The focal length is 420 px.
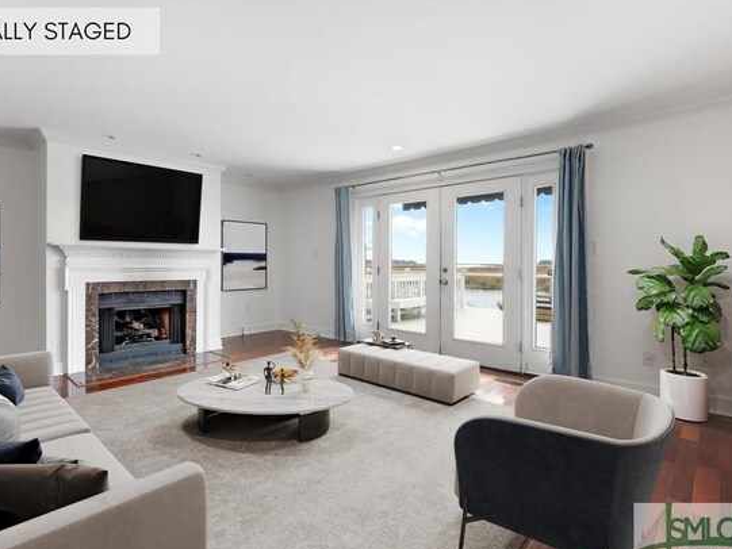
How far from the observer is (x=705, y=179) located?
12.3 ft

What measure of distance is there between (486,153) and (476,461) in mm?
4154

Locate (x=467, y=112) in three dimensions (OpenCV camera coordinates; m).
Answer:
(0.93, -1.50, 3.94)

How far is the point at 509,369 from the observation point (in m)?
5.00

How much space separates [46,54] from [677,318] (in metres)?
4.94

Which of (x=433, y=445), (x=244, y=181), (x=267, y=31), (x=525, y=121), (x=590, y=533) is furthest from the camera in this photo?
(x=244, y=181)

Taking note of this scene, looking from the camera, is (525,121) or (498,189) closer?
(525,121)

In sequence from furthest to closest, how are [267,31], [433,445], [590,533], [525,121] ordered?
[525,121] > [433,445] > [267,31] > [590,533]

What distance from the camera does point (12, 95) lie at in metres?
3.29

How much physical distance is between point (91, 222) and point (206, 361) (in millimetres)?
2103

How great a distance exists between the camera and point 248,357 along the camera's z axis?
5370 mm

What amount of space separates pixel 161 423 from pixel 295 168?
162 inches

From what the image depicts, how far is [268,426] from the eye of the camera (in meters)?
3.13

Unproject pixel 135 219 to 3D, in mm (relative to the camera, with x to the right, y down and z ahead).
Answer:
(-2834, -674, 4984)

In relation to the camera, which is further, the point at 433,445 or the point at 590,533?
the point at 433,445

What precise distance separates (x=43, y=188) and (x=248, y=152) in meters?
2.27

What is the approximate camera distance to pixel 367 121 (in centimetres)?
411

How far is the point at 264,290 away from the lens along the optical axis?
739cm

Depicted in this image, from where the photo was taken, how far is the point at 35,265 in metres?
4.59

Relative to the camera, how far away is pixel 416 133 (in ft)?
14.8

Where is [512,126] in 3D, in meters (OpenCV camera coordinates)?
(1.46, -1.49, 4.32)

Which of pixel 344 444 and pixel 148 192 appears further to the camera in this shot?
pixel 148 192

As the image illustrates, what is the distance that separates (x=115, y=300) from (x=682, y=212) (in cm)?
598
